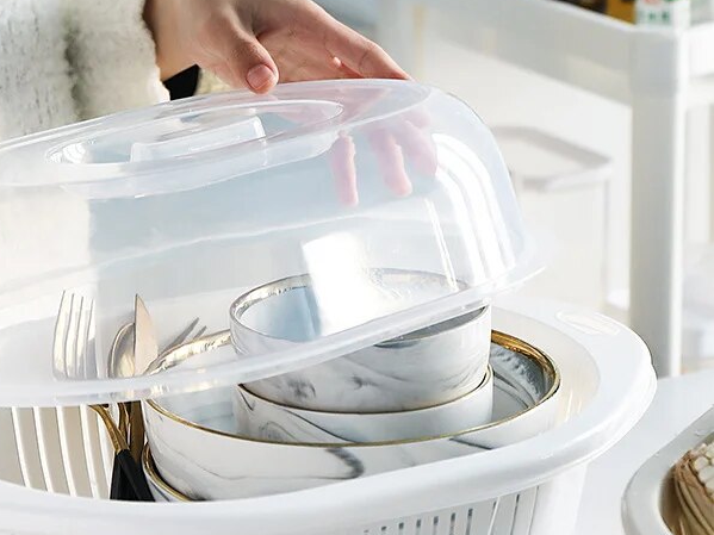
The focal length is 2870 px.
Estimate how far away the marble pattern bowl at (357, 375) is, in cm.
121.3
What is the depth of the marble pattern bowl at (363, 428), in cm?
121.2
